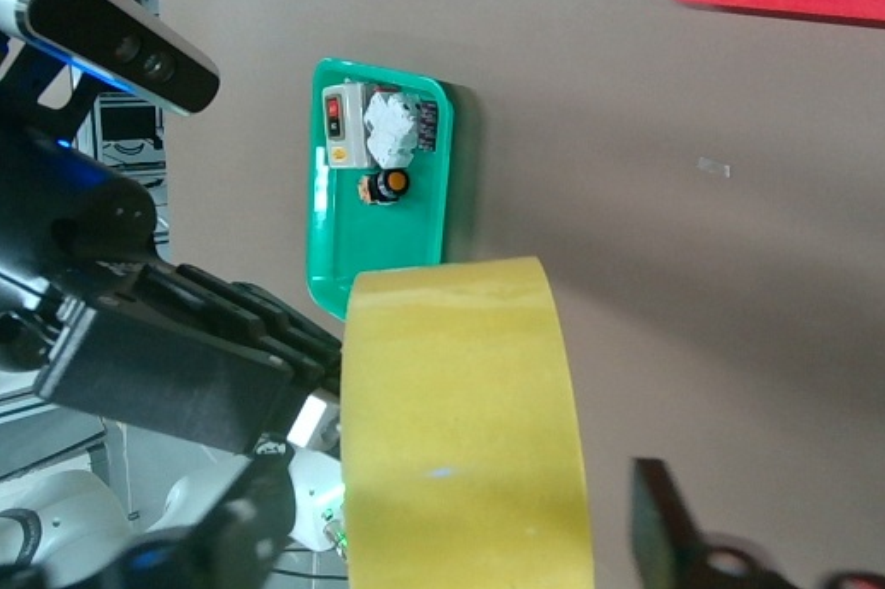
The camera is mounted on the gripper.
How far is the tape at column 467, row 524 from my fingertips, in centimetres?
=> 3.5 cm.
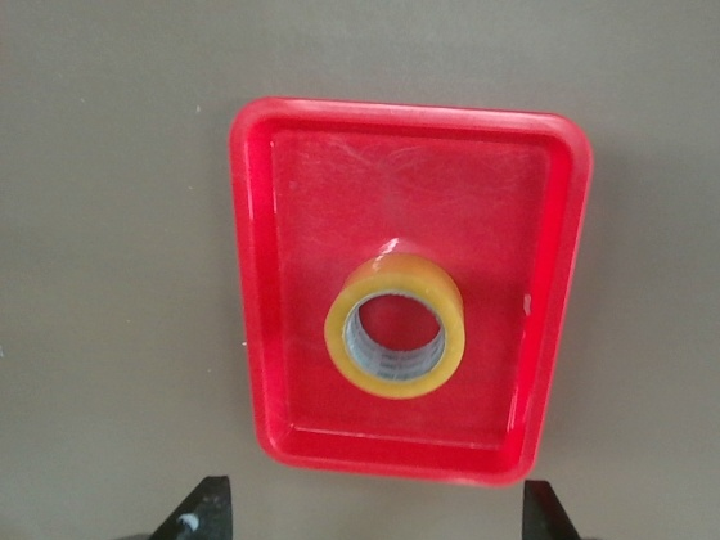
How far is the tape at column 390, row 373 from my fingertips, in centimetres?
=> 26.1 cm.
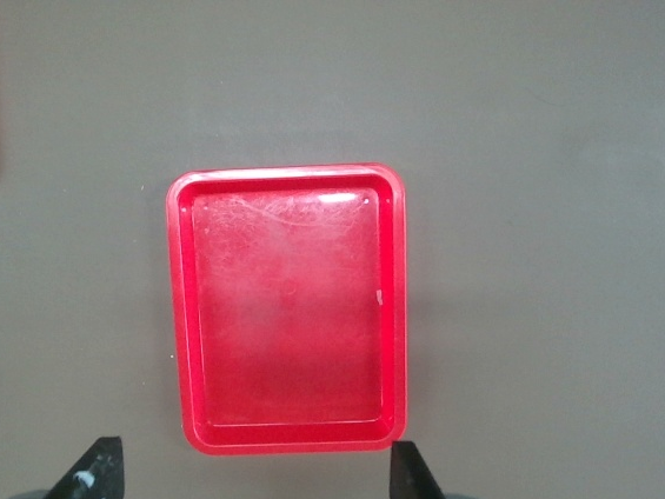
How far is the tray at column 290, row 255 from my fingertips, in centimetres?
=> 38.6 cm.
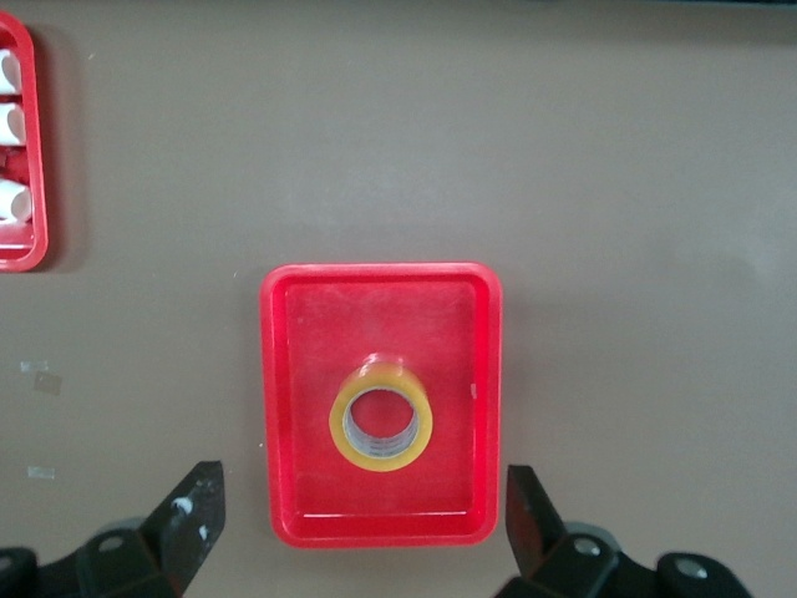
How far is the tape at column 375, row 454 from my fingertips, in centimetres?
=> 39.1 cm.
